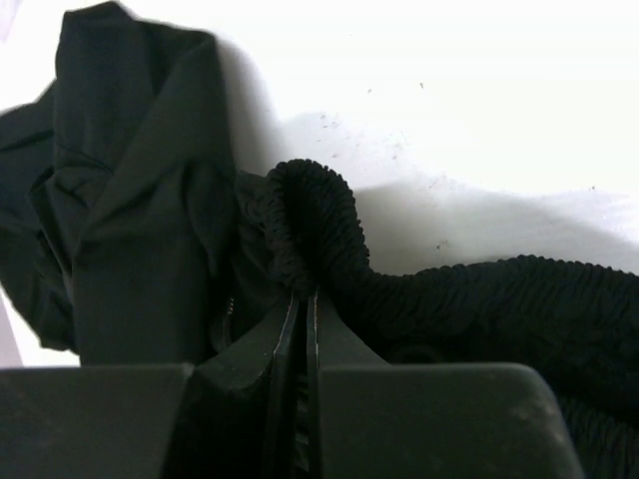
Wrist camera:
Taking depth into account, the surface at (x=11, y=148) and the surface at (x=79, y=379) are 0.408 m apart.
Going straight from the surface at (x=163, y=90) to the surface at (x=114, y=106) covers 0.052 m.
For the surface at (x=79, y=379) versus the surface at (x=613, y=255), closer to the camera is the surface at (x=79, y=379).
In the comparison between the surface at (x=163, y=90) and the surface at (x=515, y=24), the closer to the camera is the surface at (x=515, y=24).
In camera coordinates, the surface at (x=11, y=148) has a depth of 0.341 m.
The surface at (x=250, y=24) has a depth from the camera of 0.238 m.
